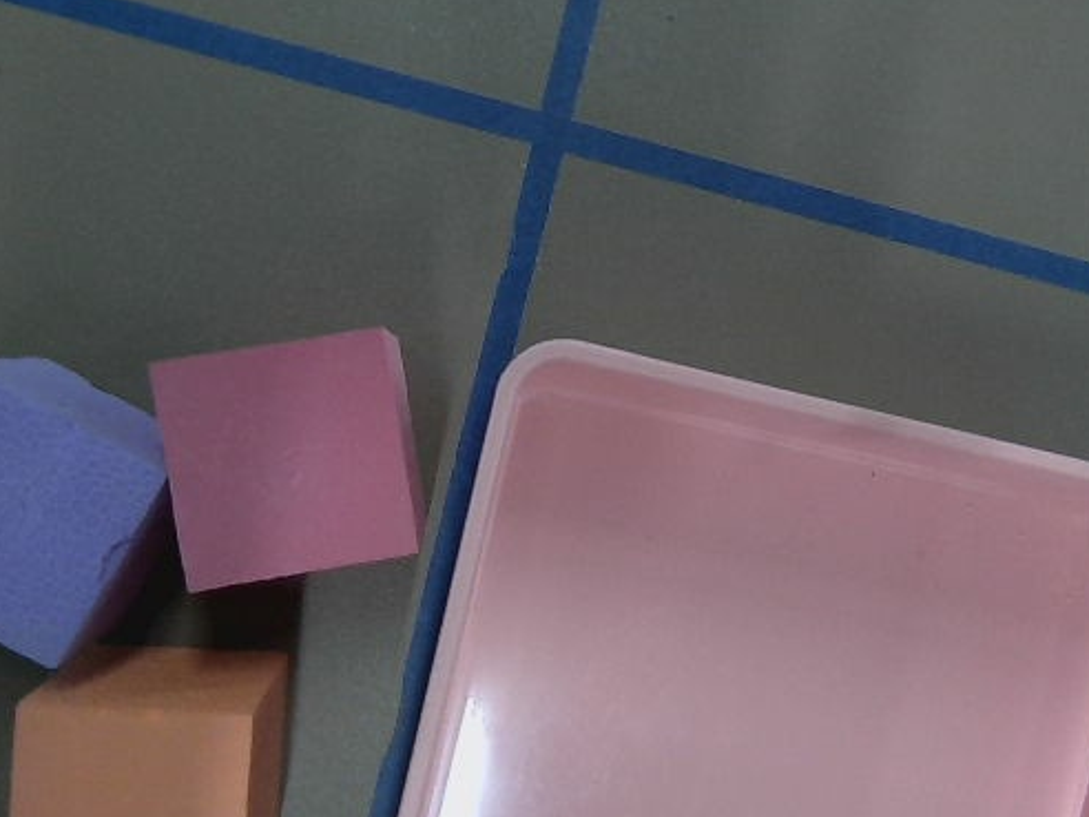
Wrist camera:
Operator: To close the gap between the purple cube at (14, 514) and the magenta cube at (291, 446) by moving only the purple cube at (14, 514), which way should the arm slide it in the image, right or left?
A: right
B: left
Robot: A
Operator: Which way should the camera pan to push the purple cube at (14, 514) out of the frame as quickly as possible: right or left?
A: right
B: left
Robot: A
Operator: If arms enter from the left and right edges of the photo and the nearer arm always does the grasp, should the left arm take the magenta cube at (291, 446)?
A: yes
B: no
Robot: A
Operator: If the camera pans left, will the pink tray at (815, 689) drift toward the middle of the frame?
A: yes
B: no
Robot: B
